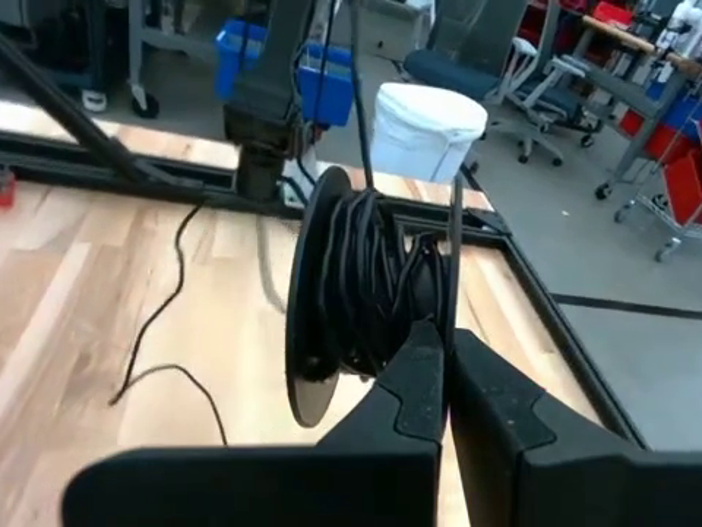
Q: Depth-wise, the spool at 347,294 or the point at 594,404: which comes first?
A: the spool at 347,294
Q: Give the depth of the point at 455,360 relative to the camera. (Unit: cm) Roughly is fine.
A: about 9cm
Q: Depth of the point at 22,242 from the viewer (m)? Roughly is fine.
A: about 0.48m
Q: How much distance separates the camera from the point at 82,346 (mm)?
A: about 406mm
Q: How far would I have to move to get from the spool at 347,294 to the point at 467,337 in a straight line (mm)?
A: about 37mm
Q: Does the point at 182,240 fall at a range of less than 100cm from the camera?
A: yep
